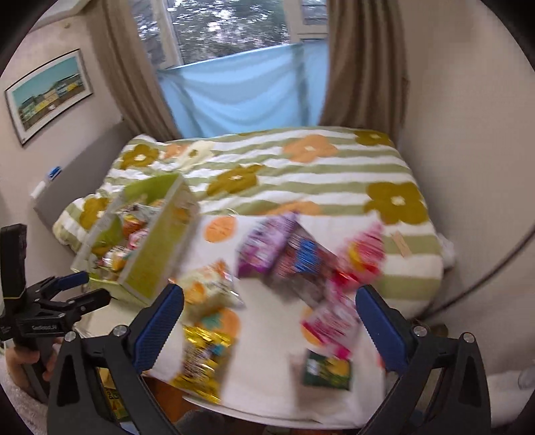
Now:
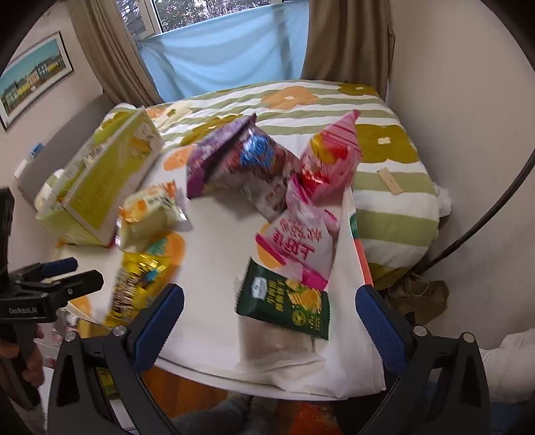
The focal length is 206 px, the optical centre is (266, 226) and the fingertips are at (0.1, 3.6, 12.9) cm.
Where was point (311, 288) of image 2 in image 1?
[342, 360]
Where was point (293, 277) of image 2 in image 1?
[331, 354]
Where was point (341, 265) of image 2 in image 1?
[362, 348]
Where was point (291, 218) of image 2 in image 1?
[329, 312]
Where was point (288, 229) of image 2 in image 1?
[327, 320]
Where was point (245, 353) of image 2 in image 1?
[296, 403]
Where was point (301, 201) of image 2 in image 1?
[337, 300]
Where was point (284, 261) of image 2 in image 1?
[323, 341]
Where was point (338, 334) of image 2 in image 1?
[358, 388]
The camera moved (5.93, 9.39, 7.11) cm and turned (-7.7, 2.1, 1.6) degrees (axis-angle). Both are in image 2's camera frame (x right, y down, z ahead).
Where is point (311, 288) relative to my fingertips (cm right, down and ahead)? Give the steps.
Same point in image 1: (342, 360)
Lens distortion: too large to triangulate
Depth by eye ≈ 18.6 cm
Right of the camera ≈ 4.2 cm
Down from the camera ≈ 5.9 cm
From the fingertips = (right, down, depth) − fingertips = (4.2, 5.9, 18.6) − (0.1, 3.6, 12.9) = (4.1, 2.3, 5.7) cm
If I closed now, would that point be between the fingertips? no
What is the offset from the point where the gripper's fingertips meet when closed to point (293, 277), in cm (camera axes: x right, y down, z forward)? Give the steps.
Same point in image 1: (331, 354)
Lens distortion: too large to triangulate
Depth by eye ≈ 19.6 cm
Right of the camera ≈ 2.6 cm
Down from the camera ≈ 5.0 cm
From the fingertips = (right, down, depth) − fingertips = (2.6, 5.0, 19.6) − (0.1, 3.6, 12.9) = (2.5, 1.4, 6.7) cm
If I closed now, would that point be between the fingertips? no
